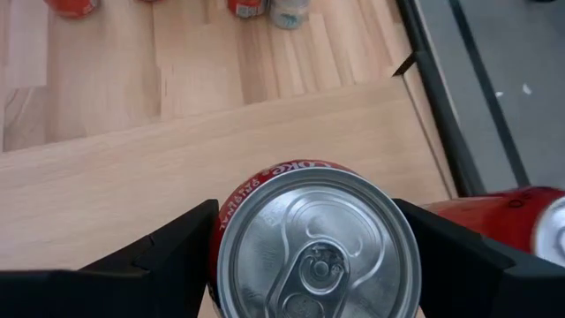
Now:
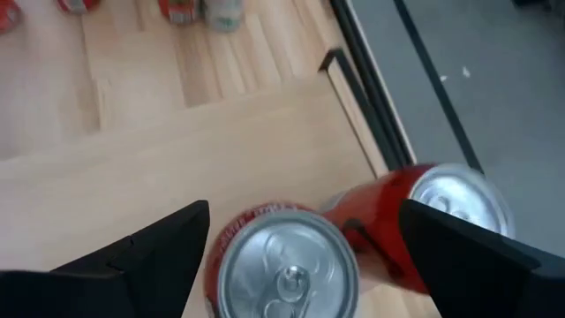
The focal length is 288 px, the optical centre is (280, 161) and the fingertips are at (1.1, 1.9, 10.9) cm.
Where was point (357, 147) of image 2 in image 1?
[430, 158]
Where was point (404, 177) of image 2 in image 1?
[527, 199]
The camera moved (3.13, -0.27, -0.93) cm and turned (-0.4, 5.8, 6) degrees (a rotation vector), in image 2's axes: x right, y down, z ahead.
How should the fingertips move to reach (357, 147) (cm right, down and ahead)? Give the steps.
Same point in image 1: (430, 158)
Lens distortion: small
Without the rotation = (430, 158) rotated by (0.4, -5.8, -6) degrees = (394, 143)
Parallax in x = 394 - 357 = 37 px
Pixels from centre = 394 - 280 = 114 px
Depth = (focal length × move right - pixels from centre × move ahead) / parallax = (288 × 3.13 - 114 × (-0.93)) / 37 = (901.44 - (-106.02)) / 37 = 1007.46 / 37 = 27.2 cm
Right of the camera = (x - centre x) × depth / focal length = (357 - 280) × 27.2 / 288 = 7.3 cm
Down from the camera = (y - centre y) × depth / focal length = (147 - 161) × 27.2 / 288 = -1.3 cm
From the fingertips = (right, down, depth) - fingertips = (7.3, -1.3, 27.2) - (1.1, 1.9, 10.9) = (6.2, -3.2, 16.3) cm
Between the fingers? no
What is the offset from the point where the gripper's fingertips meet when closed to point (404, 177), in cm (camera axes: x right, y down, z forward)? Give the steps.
Same point in image 1: (527, 199)
Lens distortion: small
Without the rotation = (527, 199) rotated by (0.4, -5.8, -6) degrees = (482, 172)
Parallax in x = 482 - 404 = 78 px
Pixels from centre = 482 - 280 = 202 px
Depth = (focal length × move right - pixels from centre × move ahead) / parallax = (288 × 3.13 - 202 × (-0.93)) / 78 = (901.44 - (-187.86)) / 78 = 1089.3 / 78 = 14.0 cm
Right of the camera = (x - centre x) × depth / focal length = (404 - 280) × 14.0 / 288 = 6.0 cm
Down from the camera = (y - centre y) × depth / focal length = (177 - 161) × 14.0 / 288 = 0.8 cm
From the fingertips = (right, down, depth) - fingertips = (6.0, 0.8, 14.0) - (1.1, 1.9, 10.9) = (4.9, -1.1, 3.1) cm
Between the fingers? no
